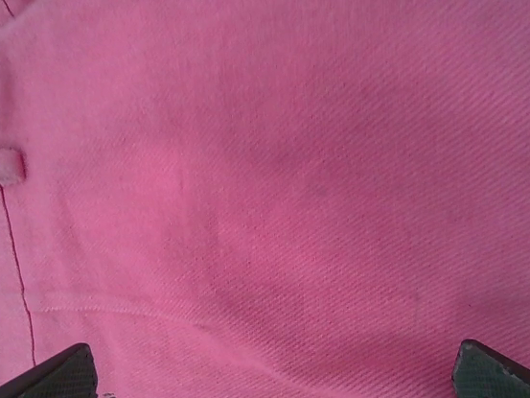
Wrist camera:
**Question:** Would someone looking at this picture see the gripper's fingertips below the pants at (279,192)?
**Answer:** yes

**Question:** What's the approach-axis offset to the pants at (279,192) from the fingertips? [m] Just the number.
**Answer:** 0.040

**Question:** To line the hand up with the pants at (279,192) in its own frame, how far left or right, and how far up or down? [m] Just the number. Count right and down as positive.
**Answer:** 0.002, -0.031

